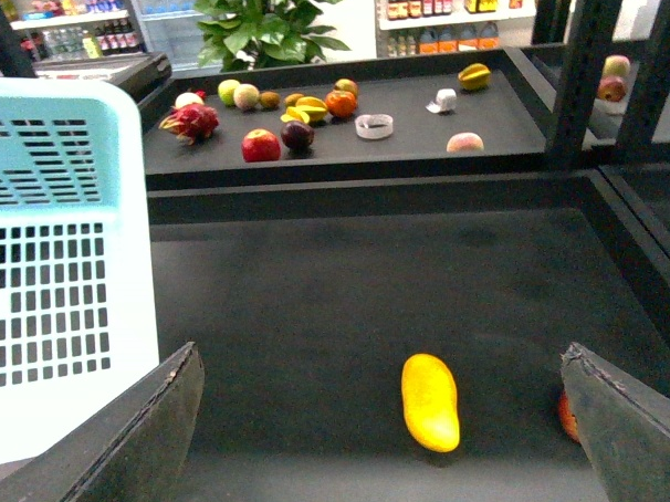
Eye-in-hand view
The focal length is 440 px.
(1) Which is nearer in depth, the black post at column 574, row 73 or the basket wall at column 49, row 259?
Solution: the basket wall
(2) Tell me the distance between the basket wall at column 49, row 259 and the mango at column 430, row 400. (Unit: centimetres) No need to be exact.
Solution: 45cm
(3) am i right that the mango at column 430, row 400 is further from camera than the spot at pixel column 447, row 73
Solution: no
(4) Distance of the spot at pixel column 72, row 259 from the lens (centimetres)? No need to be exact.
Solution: 47cm
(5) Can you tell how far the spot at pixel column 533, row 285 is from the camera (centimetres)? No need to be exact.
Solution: 66cm
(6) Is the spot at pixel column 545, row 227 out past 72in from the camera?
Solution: no
